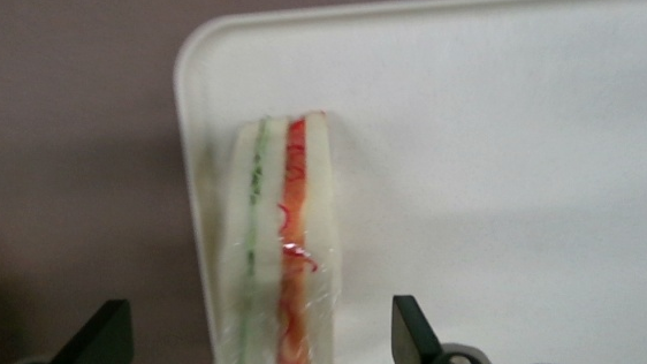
<question>Check the distance from my fingertips to the sandwich @ (276, 280). Give it in centimetres. Just the number.</question>
<answer>2.8</answer>
<question>Please report the distance between the fingertips and the tray @ (502, 174). Give it in centimetres. Just the number.</question>
<answer>15.2</answer>
